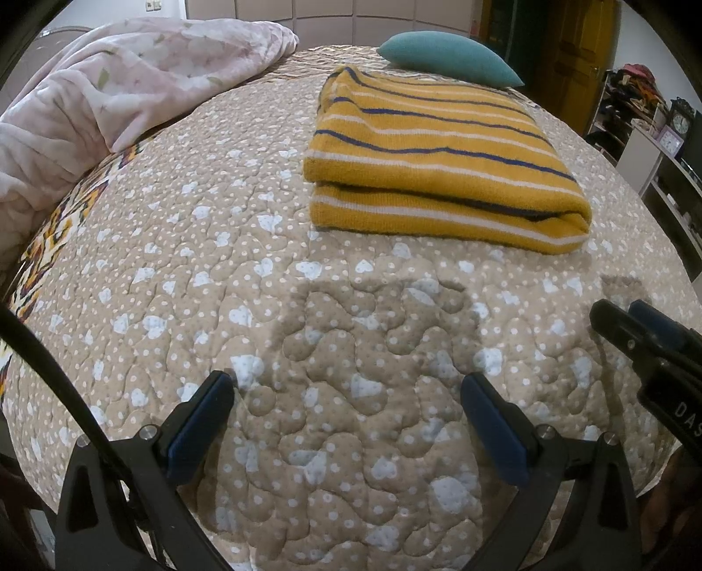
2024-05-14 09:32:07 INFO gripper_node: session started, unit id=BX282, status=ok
Give me the range from the camera to the quilt near x=184, y=245. Report lengths in centimeters.
About 15.7 cm.
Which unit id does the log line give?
BX282
I'm wondering how far the sweater near x=438, y=158 is from the quilt near x=184, y=245. Report lengths in centimeters.
About 17.1 cm.
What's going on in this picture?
A gripper's jaws hover over a bed that holds a folded striped textile, a rumpled pale pink blanket and a teal pillow, with a wooden door and cluttered shelves behind.
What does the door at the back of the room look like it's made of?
It looks like it's made of brown wood.
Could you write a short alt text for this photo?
A robot gripper reaches over a bed where a folded striped knit lies on a patterned quilt.
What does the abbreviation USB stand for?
Universal Serial Bus
please estimate depth for the sweater near x=438, y=158
Report lengths in centimeters.
About 13.7 cm.
